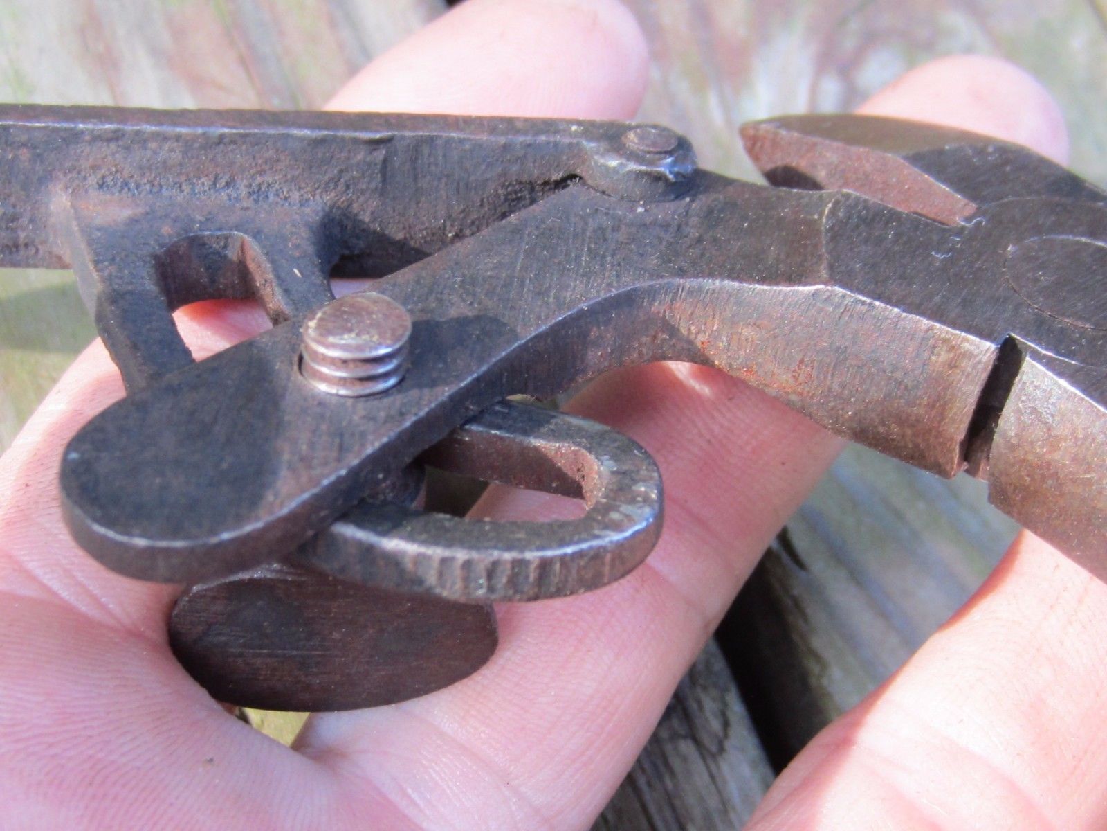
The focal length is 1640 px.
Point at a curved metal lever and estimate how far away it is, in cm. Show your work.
Pixel: (614, 286)
Edge pixels: (79, 433), (1101, 271)
Apparent span = √((1101 − 79)² + (433 − 271)²) = 1035 px
True span ≈ 6.9 cm
Depth = focal length × true span ÷ apparent span = 1640 × 6.9 ÷ 1035 = 10.9 cm
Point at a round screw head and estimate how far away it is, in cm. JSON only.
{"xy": [355, 345], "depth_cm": 9.8}
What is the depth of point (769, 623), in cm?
14.3
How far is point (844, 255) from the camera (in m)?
0.11
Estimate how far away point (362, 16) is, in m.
0.16
